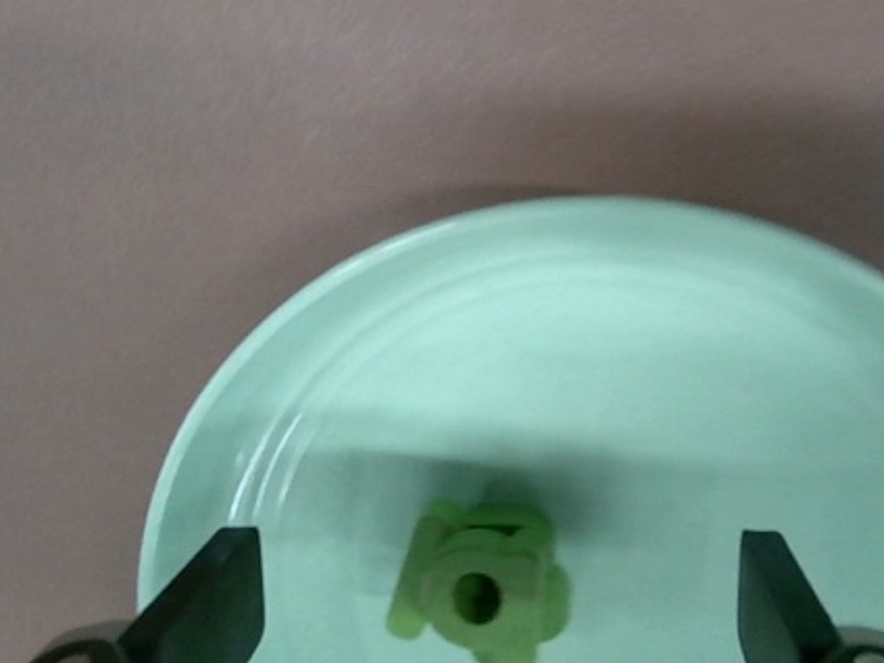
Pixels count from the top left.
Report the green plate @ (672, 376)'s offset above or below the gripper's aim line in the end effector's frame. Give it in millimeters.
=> The gripper should go 37 millimeters up.
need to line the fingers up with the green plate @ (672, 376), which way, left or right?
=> Right, no doubt.
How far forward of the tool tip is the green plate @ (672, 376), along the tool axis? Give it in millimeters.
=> The green plate @ (672, 376) is 17 millimeters ahead.
